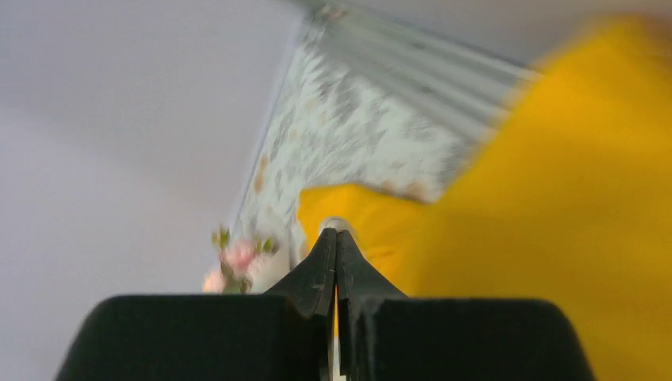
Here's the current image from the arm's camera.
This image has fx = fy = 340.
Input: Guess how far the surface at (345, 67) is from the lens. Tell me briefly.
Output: Roughly 17.7 inches.
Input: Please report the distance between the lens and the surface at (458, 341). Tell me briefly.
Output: Maybe 1.2 inches.
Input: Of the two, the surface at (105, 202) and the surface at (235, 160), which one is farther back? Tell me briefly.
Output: The surface at (235, 160) is further away.
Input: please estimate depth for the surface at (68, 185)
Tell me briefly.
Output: The camera is 20.1 inches from the surface at (68, 185).
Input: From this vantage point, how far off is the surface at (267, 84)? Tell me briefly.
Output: The surface at (267, 84) sits about 23.4 inches away.
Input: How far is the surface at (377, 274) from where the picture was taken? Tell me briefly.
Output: Looks like 3.7 inches.
